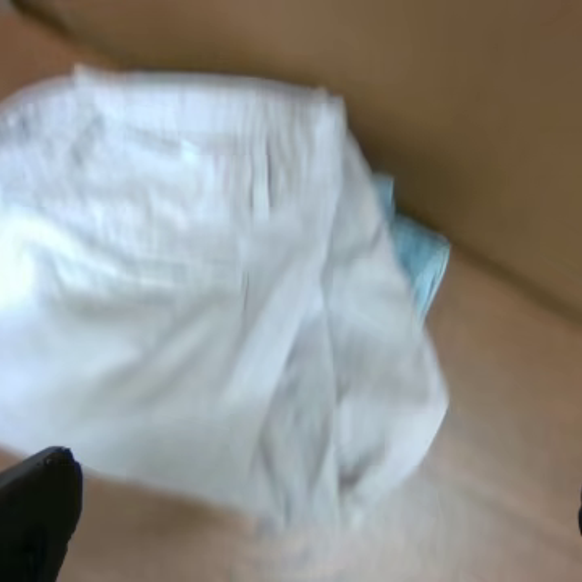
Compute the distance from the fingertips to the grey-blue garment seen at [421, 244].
0.292 m

